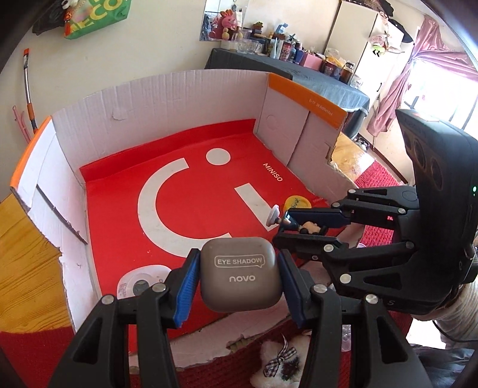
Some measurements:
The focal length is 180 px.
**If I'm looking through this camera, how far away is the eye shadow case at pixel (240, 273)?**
99 millimetres, roughly.

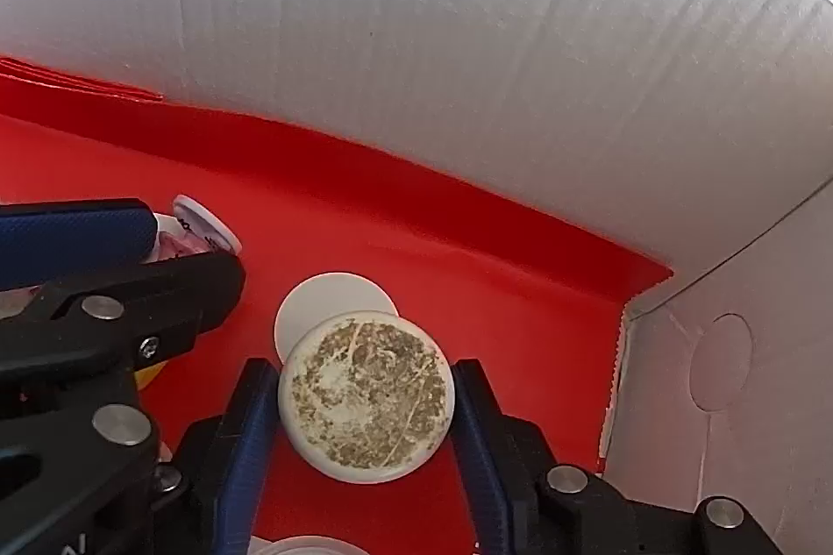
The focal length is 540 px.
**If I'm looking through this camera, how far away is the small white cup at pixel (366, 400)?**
97 millimetres, roughly.

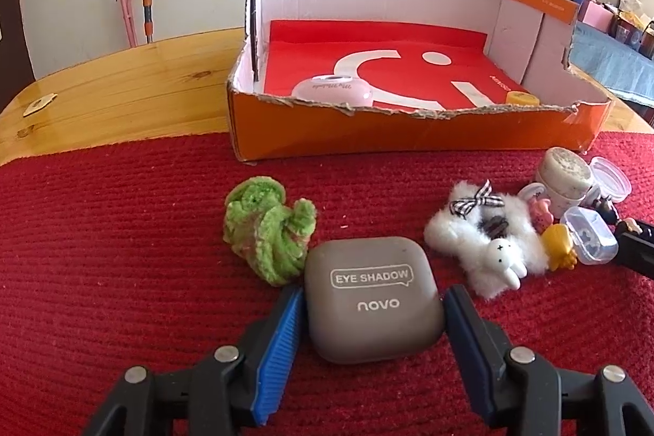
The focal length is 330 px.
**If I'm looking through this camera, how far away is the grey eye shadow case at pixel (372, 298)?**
109 millimetres, roughly.

